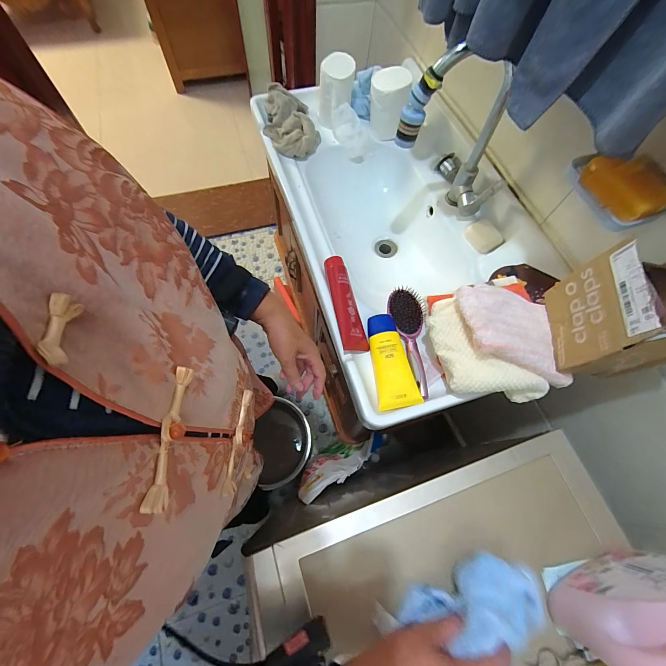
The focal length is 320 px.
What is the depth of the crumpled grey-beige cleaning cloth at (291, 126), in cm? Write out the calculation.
Edges: (267, 89), (314, 152)
True span ≈ 20.7 cm
Span in the image = √((314 − 267)² + (152 − 89)²) = 79 px
Distance = focal length × true span ÷ span in the image = 320 × 20.7 ÷ 79 = 83.8 cm
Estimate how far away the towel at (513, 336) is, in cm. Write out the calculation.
Edges: (455, 292), (571, 383)
True span ≈ 24.5 cm
Span in the image = √((571 − 455)² + (383 − 292)²) = 147 px
Distance = focal length × true span ÷ span in the image = 320 × 24.5 ÷ 147 = 53.3 cm
